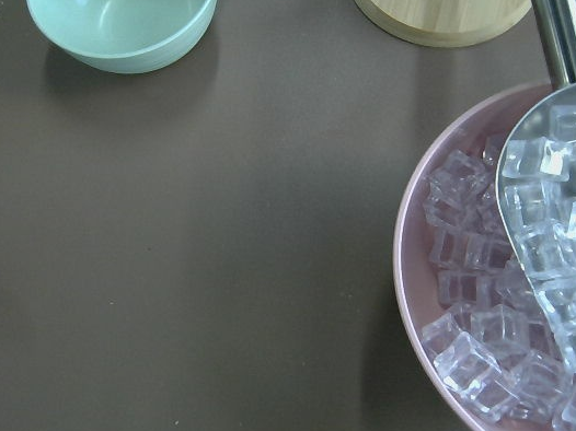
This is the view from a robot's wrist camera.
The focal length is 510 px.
depth from camera for the surface at (76,193)
Report lengths in m. Tell me briefly. Maybe 0.362 metres.
The surface at (410,136) — depth? Report lengths in m. Tell me briefly. About 0.363 metres.
Please report the distance between the lens and the surface at (390,329). Report lengths in m. Tell me briefly. Somewhere near 0.327 metres.
How far is the surface at (302,396) from where the picture was taken? Report lengths in m. Tell me briefly. 0.318 metres or so.
What depth would a depth sensor at the camera report for the surface at (80,375)? Report lengths in m. Tell me briefly. Close to 0.327 metres.
Give me the direct distance from the surface at (206,377) to the surface at (76,193). Report lengths in m. Tell me briefly. It comes to 0.161 metres.
If I'm looking through this camera, how far away is the surface at (237,325)? Report lengths in m. Tell me briefly. Roughly 0.332 metres from the viewpoint.
